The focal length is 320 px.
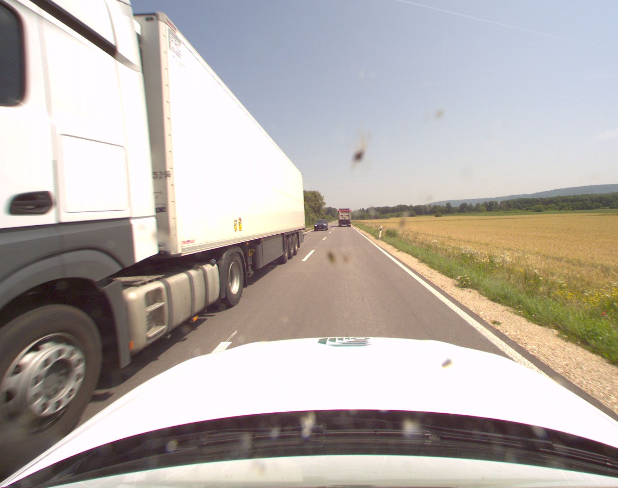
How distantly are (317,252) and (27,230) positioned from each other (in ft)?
41.1

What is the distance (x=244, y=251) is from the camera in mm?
6696

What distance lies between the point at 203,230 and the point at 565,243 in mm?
17246

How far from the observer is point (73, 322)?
2.57m

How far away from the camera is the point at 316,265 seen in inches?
427

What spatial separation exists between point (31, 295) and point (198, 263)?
8.36 feet

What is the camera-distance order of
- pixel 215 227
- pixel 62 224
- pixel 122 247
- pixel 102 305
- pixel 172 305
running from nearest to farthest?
1. pixel 62 224
2. pixel 102 305
3. pixel 122 247
4. pixel 172 305
5. pixel 215 227

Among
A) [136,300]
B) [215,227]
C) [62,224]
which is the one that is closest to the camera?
[62,224]

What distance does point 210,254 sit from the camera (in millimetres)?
6313

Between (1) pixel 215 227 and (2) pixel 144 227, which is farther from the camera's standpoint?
(1) pixel 215 227

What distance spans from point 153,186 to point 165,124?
87 cm

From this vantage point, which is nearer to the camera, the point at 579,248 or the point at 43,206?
the point at 43,206

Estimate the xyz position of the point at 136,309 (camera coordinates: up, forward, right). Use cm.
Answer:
(-63, 341, -169)

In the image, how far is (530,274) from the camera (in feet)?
22.2

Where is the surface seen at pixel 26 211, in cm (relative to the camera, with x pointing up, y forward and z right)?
(23, 230, -186)

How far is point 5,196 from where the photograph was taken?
7.32 feet

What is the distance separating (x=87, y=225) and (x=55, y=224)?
0.85 ft

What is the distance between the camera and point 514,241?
1660 centimetres

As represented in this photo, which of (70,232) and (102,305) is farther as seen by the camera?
(102,305)

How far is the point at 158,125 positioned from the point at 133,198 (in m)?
1.01

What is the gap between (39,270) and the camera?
2.38 meters

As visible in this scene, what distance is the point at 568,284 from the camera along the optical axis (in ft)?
21.4

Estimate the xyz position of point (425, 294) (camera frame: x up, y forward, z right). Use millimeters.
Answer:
(-967, 6086, 2292)
